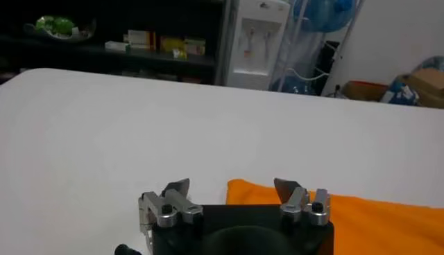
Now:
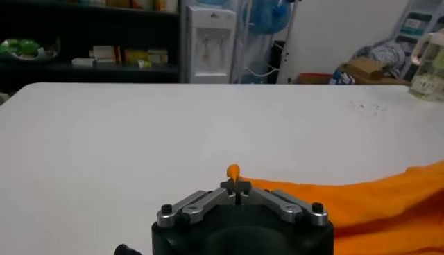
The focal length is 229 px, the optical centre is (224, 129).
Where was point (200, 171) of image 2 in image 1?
out of view
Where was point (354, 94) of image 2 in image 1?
out of view
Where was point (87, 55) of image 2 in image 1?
[121, 39]
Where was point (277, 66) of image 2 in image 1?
[327, 71]
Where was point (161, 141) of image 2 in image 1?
[198, 192]
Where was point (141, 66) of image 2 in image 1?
[176, 56]
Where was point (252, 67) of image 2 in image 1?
[297, 68]
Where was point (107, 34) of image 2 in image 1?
[144, 19]
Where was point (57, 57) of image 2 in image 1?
[90, 39]
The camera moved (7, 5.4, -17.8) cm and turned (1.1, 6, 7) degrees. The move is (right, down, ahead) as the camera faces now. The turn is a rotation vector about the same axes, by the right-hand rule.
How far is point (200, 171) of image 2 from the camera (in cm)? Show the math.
Match in image 1: out of view, so can't triangulate
Depth by eye ≈ 36.3 cm
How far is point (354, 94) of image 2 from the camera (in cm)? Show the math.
Match in image 1: out of view, so can't triangulate
Depth by eye ≈ 70.8 cm
